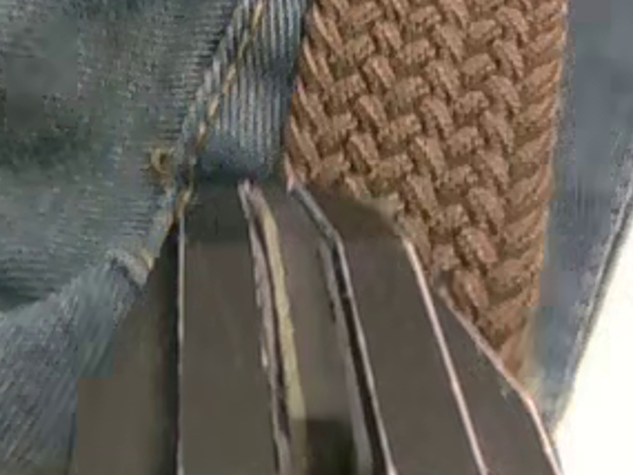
Q1. For the log: distance between the surface at (447, 256) and the surface at (280, 243), in m?
A1. ~0.023 metres

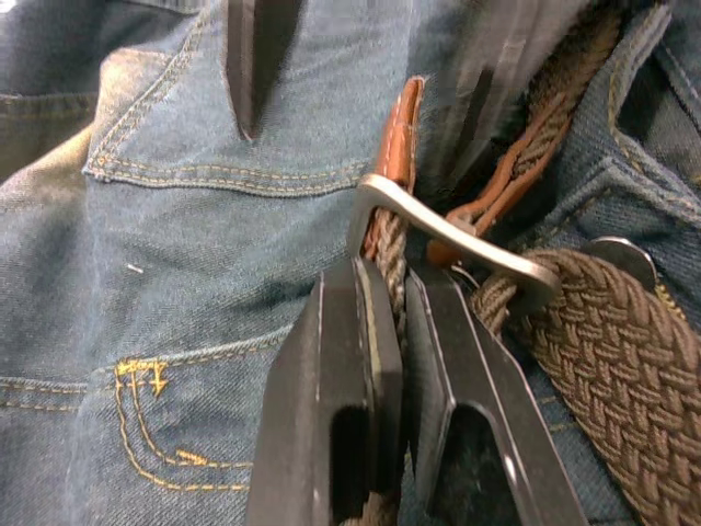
Q2. For the log: distance between the surface at (100, 379) and the surface at (436, 156), in m?
A2. ~0.108 metres

